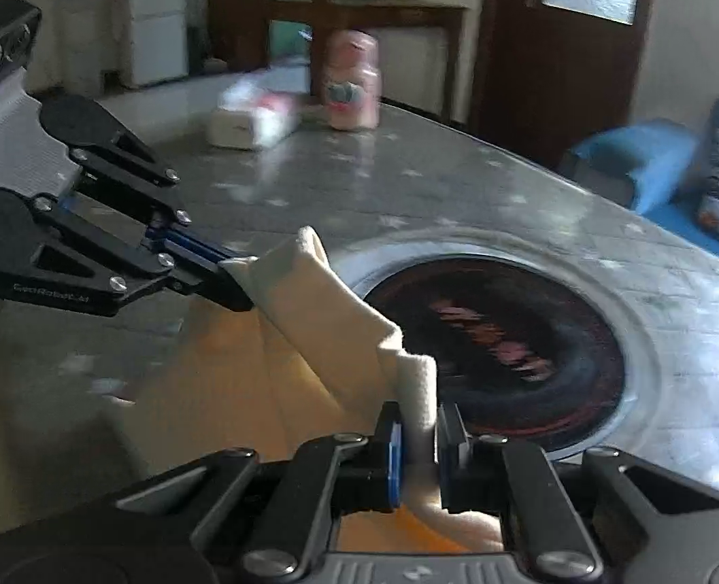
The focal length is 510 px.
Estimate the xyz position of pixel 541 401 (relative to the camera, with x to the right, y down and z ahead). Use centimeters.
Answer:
(12.5, 7.7, 32.9)

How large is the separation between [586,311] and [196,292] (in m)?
0.333

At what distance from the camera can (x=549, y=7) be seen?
6.618 ft

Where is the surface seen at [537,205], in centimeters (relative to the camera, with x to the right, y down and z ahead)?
(21.2, -10.5, 57.3)

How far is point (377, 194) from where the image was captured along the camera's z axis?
22.78 inches

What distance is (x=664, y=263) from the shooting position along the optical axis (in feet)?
1.570

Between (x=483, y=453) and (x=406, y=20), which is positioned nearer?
(x=483, y=453)

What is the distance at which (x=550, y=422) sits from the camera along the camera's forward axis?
1.027 ft

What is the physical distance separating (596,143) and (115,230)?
118.2 cm

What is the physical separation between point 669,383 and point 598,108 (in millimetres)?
2055

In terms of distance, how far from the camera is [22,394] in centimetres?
31.3

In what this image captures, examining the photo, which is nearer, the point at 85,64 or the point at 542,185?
the point at 542,185

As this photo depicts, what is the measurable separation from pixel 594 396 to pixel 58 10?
443.6 centimetres

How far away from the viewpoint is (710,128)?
4.638ft

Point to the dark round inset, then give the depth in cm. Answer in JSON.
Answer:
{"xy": [507, 347], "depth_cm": 37.6}

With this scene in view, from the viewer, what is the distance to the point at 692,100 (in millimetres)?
1528

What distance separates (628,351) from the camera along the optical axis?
1.205 ft

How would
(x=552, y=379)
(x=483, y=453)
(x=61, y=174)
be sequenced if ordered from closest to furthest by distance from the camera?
(x=483, y=453) < (x=61, y=174) < (x=552, y=379)
